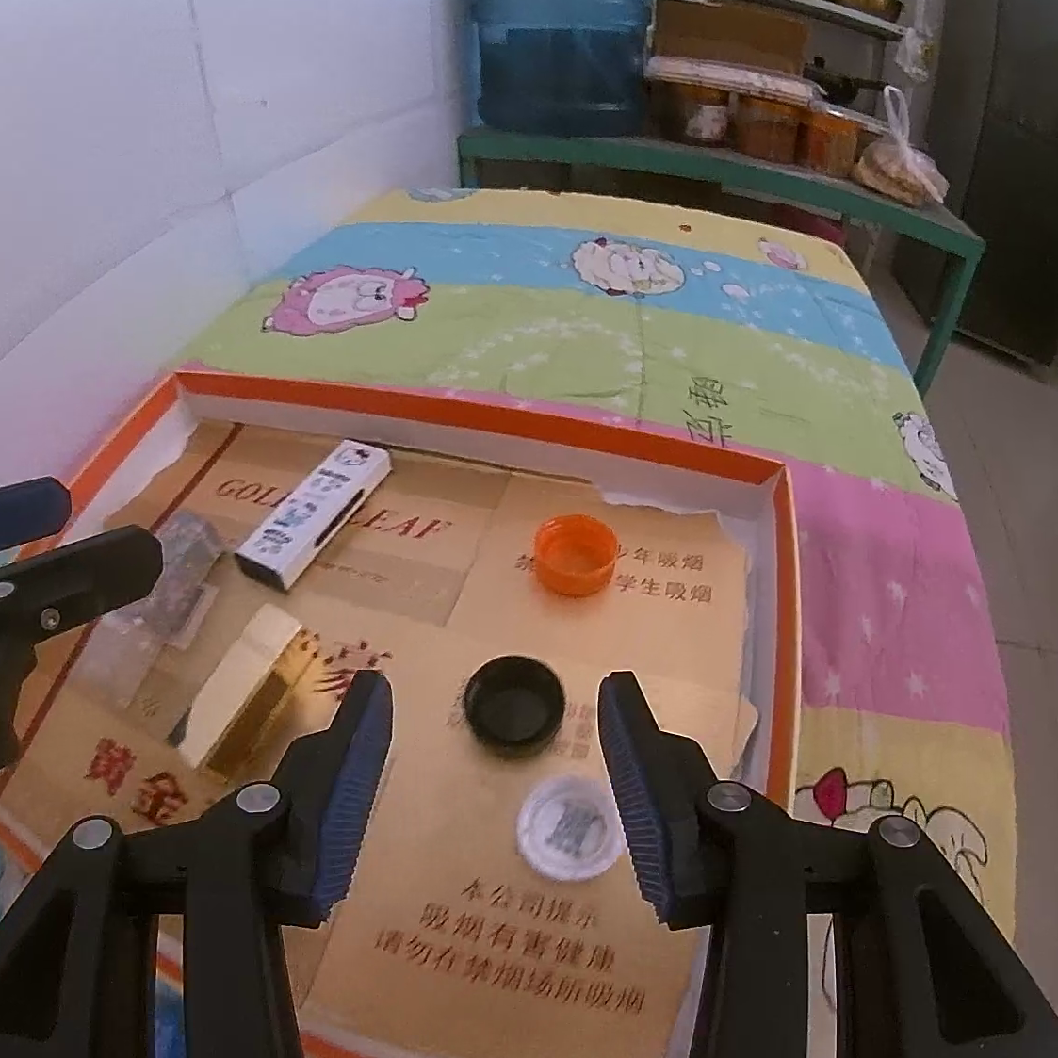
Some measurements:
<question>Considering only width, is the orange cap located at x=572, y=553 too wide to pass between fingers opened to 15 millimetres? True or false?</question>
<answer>true</answer>
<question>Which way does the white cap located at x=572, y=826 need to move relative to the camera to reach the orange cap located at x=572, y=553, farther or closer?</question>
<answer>farther</answer>
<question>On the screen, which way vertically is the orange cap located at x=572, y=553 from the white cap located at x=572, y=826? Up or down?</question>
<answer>up</answer>
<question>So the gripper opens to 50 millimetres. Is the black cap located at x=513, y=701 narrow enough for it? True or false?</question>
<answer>true</answer>
